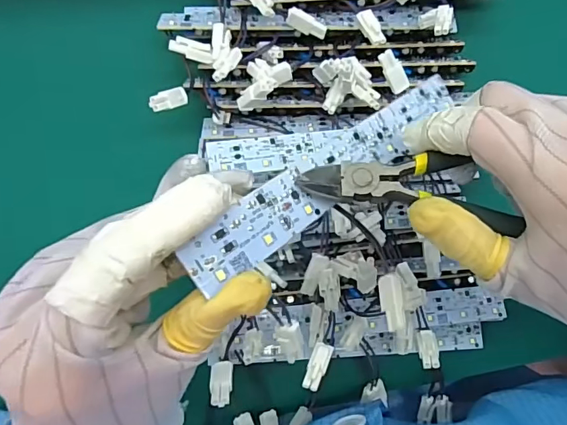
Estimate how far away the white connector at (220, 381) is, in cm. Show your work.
Edges: (221, 360), (220, 408)
Physical span ≈ 2.4 cm
Span in the image = √((221 − 220)² + (408 − 360)²) = 48 px
Focal length ≈ 470 px
Distance = focal length × physical span / span in the image = 470 × 2.4 / 48 = 23.5 cm
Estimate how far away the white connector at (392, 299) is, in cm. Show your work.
Edges: (389, 272), (397, 334)
Physical span ≈ 2.9 cm
Span in the image = √((397 − 389)² + (334 − 272)²) = 63 px
Distance = focal length × physical span / span in the image = 470 × 2.9 / 63 = 21.6 cm
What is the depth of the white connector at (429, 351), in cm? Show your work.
Edges: (425, 329), (431, 369)
Physical span ≈ 2.2 cm
Span in the image = √((431 − 425)² + (369 − 329)²) = 40 px
Distance = focal length × physical span / span in the image = 470 × 2.2 / 40 = 25.9 cm
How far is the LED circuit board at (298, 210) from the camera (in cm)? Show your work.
Edges: (188, 277), (447, 89)
Physical span ≈ 15.0 cm
Span in the image = √((447 − 188)² + (277 − 89)²) = 320 px
Distance = focal length × physical span / span in the image = 470 × 15.0 / 320 = 22.0 cm
